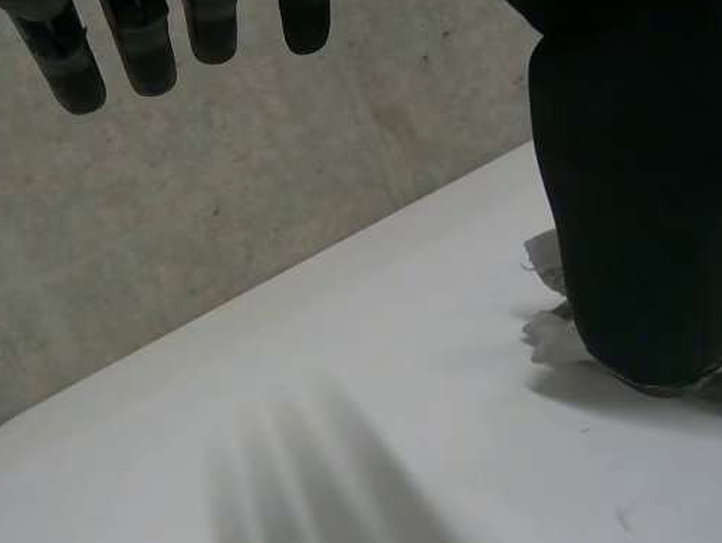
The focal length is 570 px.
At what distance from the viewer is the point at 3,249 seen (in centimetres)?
57.6

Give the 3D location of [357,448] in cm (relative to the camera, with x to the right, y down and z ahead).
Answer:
(-0.2, 9.6, 30.6)

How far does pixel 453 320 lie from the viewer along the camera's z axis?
0.399 m

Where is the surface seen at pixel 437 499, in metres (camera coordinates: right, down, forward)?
(0.033, 0.099, 0.248)

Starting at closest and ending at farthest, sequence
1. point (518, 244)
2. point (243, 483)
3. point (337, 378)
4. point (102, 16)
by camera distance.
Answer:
point (243, 483) < point (337, 378) < point (518, 244) < point (102, 16)

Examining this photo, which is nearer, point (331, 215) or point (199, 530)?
point (199, 530)

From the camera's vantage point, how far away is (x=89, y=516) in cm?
34.9

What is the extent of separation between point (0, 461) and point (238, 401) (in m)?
0.271

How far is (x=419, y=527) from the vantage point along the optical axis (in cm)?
23.7

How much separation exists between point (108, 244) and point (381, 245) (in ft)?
0.993

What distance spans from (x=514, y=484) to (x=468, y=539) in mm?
32

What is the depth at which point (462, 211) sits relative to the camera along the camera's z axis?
0.613 m

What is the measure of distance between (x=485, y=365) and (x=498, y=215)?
0.834ft

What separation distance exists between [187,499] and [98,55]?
0.469m

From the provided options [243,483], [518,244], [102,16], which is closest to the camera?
[243,483]

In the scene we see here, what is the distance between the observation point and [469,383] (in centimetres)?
32.1

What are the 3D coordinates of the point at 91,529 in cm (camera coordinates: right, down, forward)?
(-16.5, 15.8, 33.4)

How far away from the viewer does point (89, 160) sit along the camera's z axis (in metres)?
0.587

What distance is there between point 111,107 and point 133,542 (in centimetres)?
45.1

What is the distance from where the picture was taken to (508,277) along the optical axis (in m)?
0.427

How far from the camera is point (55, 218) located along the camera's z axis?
587 mm

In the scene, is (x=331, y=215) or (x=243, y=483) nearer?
(x=243, y=483)

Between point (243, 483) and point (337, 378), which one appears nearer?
point (243, 483)
